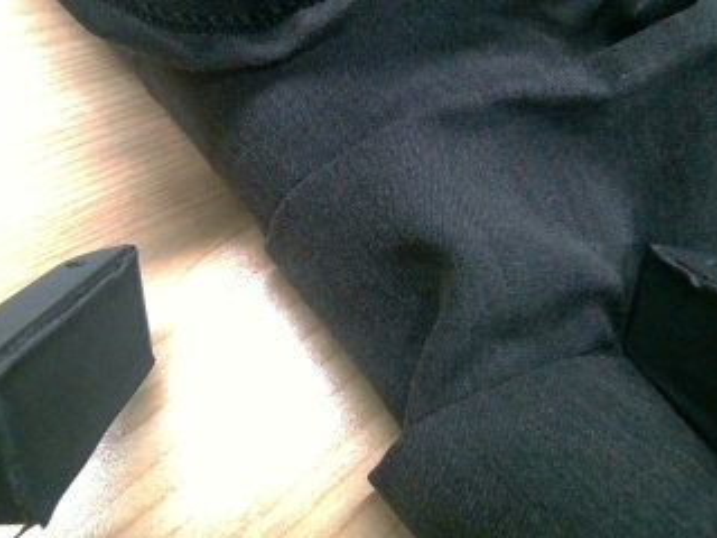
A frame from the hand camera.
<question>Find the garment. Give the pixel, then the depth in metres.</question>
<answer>[507, 225], 0.10 m</answer>
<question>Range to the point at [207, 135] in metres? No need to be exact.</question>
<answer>0.10</answer>
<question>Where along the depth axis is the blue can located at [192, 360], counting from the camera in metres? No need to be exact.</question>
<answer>Not in view</answer>
